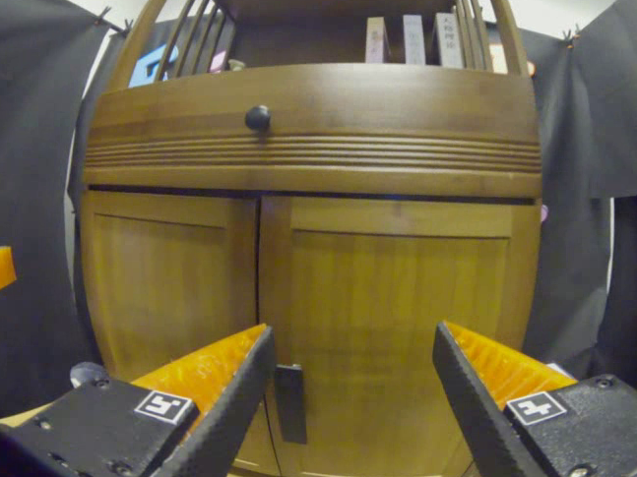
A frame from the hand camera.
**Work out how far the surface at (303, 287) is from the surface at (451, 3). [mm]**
around 761 mm

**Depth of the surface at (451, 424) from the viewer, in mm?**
around 284 mm

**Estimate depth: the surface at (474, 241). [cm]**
around 26.1 cm

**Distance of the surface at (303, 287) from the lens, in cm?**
around 29.5 cm

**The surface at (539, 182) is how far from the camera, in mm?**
around 238 mm

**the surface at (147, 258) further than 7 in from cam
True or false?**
true

